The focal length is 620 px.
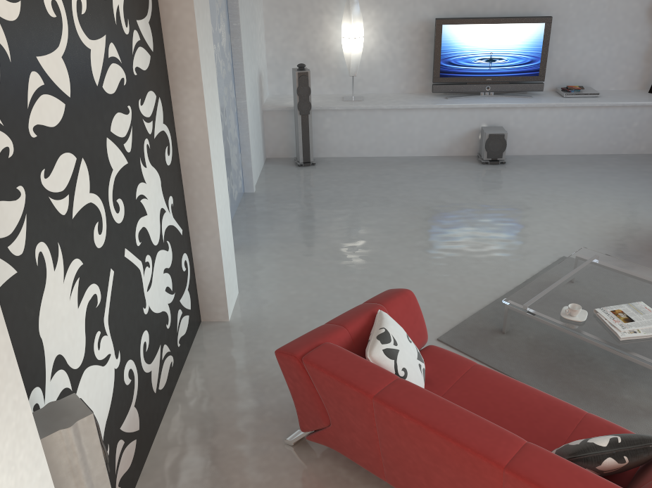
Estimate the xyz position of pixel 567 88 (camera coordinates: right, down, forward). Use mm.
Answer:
(2959, -1913, 7615)

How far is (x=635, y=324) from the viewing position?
371 centimetres

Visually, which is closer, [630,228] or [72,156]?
[72,156]

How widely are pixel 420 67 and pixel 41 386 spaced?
260 inches

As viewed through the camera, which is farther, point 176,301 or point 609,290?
point 609,290

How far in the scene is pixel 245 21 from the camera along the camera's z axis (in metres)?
6.34

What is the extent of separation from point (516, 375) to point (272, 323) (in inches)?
65.9

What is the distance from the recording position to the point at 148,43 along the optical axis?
133 inches

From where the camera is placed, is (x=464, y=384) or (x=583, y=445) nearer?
(x=583, y=445)

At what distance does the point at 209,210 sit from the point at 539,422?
237cm

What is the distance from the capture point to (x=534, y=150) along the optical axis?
7.60 m

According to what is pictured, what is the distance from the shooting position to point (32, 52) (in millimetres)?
2150

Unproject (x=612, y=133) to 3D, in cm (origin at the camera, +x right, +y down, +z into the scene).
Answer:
(346, -134, 747)

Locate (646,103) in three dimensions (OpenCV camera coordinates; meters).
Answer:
(3.75, -1.64, 7.25)

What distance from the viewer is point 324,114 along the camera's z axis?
7.52m

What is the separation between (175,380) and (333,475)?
1216 millimetres

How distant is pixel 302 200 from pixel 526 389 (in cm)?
379

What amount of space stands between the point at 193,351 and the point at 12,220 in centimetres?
226

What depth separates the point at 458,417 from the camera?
245 centimetres

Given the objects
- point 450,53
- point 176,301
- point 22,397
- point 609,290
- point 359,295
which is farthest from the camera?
point 450,53

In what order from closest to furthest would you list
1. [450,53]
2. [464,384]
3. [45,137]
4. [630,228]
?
[45,137] → [464,384] → [630,228] → [450,53]

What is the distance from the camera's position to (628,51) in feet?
25.0

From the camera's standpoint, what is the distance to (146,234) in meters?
3.31
